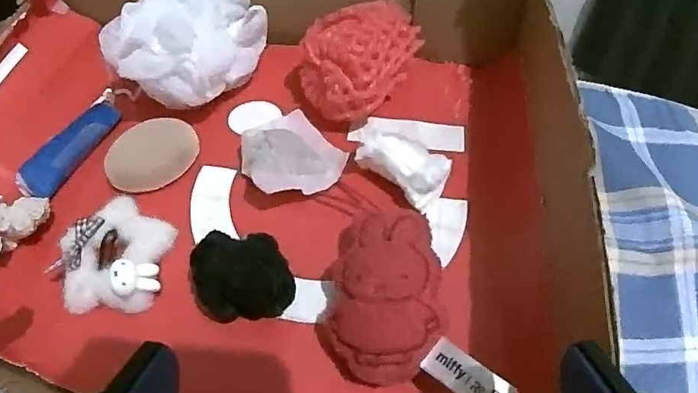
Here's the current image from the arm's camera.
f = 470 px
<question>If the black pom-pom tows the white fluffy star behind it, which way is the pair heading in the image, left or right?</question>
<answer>right</answer>
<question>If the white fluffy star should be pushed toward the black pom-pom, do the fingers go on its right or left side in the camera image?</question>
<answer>left</answer>
